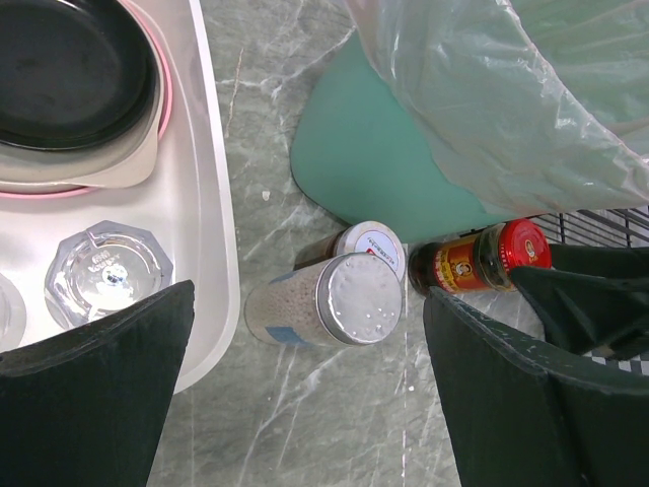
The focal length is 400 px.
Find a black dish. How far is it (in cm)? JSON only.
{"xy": [77, 61], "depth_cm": 29.8}
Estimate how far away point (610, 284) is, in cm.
26.5
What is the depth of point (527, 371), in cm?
7.3
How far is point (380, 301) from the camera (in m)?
0.25
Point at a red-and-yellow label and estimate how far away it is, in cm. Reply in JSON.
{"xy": [456, 274], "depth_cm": 40.3}
